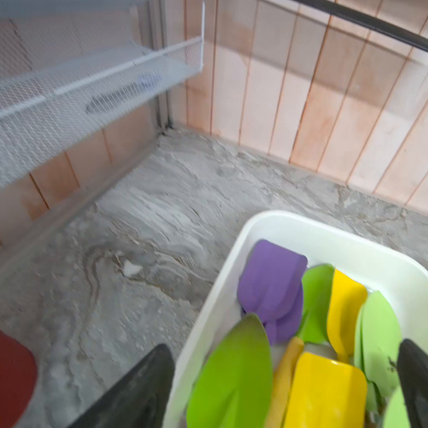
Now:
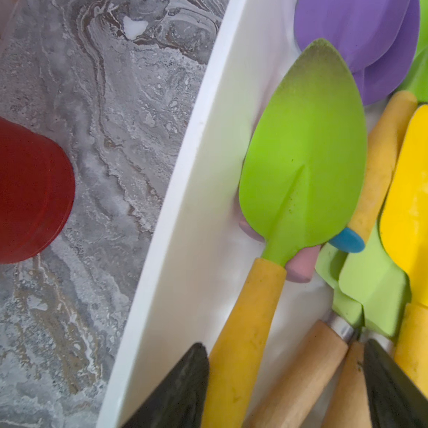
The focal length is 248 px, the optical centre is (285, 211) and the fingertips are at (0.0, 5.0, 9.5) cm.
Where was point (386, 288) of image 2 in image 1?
out of view
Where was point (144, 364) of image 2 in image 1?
out of view
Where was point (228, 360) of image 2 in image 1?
out of view
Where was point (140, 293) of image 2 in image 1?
out of view
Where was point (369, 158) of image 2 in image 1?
[274, 388]
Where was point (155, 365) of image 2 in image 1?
out of view
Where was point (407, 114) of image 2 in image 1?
[297, 354]
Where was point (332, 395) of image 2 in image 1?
out of view
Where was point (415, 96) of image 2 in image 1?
[302, 340]
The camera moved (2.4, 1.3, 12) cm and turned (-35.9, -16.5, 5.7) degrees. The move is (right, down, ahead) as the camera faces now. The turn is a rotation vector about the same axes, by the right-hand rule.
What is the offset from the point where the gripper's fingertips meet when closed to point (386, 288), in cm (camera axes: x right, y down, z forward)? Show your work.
In image 1: out of view, so can't triangulate
Estimated depth ≈ 14.2 cm
Right of the camera ≈ 5.8 cm
Down from the camera ≈ 4.1 cm
Offset = (right, down, depth) − fingertips = (5.8, 4.1, 14.2) − (0.0, 5.0, 9.5) = (5.8, -0.9, 4.7) cm
Between the fingers? no
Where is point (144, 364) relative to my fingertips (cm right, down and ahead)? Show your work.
In image 1: out of view, so can't triangulate
Estimated depth ≈ 9.2 cm
Right of the camera ≈ -5.2 cm
Down from the camera ≈ 5.3 cm
Offset = (right, down, depth) − fingertips = (-5.2, 5.3, 9.2) − (0.0, 5.0, 9.5) = (-5.2, 0.3, -0.3) cm
Between the fingers? no
